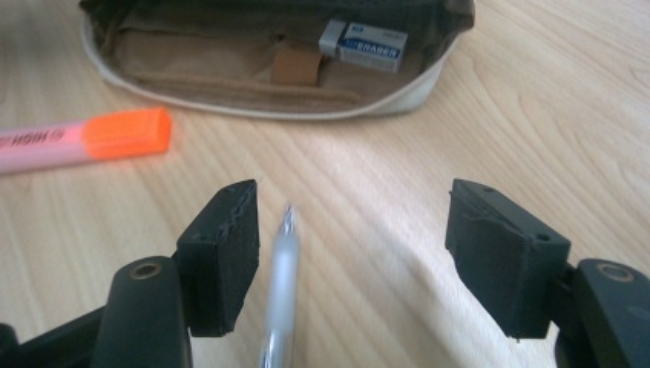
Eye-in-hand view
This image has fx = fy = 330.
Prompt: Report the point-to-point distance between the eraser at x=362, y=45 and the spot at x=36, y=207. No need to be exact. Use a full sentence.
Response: The spot at x=36, y=207 lies at a distance from the eraser at x=362, y=45 of about 19 cm.

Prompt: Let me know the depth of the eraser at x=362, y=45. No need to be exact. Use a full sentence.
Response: The camera sees the eraser at x=362, y=45 at a depth of 17 cm.

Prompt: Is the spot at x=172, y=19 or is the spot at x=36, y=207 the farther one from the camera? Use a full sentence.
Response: As for the spot at x=172, y=19 and the spot at x=36, y=207, the farther away is the spot at x=172, y=19.

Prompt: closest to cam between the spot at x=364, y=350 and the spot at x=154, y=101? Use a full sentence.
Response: Between the spot at x=364, y=350 and the spot at x=154, y=101, the one closer to the camera is the spot at x=364, y=350.

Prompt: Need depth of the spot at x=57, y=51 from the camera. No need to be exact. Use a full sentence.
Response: The spot at x=57, y=51 appears at a camera distance of 23 cm.

